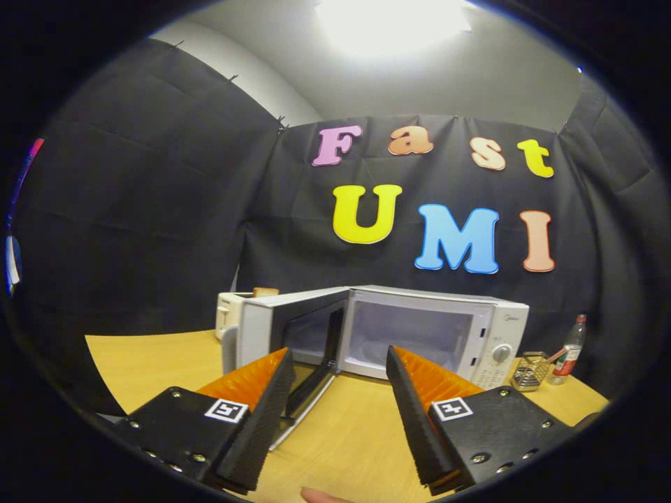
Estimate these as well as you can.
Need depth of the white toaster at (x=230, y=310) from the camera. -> ~53.5 cm
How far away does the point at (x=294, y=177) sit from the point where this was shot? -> ~114.1 cm
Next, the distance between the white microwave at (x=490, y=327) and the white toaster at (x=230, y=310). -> ~59.7 cm
